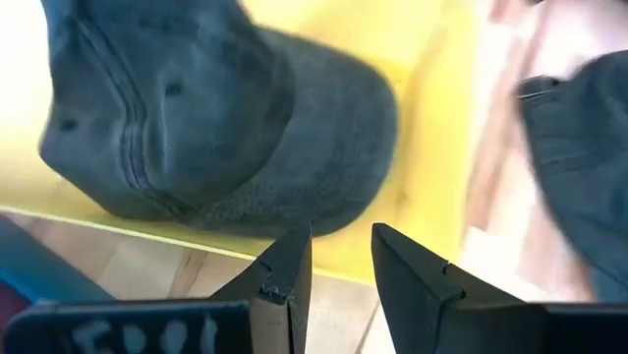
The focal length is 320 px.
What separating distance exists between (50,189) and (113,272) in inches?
2.61

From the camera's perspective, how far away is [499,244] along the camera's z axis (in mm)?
232

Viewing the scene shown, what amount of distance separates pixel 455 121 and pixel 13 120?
0.31 metres

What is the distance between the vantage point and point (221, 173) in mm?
171

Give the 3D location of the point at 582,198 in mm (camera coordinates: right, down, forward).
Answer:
(209, 16, 243)

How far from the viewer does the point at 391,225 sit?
22.6cm

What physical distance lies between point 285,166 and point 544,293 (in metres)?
0.21

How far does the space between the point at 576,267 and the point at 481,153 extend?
0.11 meters

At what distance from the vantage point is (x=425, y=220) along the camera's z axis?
230 millimetres

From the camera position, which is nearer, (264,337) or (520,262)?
(264,337)

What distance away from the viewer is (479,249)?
0.754 feet

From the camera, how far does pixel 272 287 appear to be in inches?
2.46

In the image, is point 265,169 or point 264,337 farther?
point 265,169

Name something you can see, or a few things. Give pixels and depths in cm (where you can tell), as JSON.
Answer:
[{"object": "dark grey hat", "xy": [215, 117]}, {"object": "yellow bin", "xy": [432, 128], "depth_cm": 24.6}]

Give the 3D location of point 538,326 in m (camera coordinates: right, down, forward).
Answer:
(0.028, 0.018, 0.038)

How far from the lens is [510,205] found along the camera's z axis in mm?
240

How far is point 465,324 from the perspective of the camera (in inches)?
2.10

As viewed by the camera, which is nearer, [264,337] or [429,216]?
[264,337]
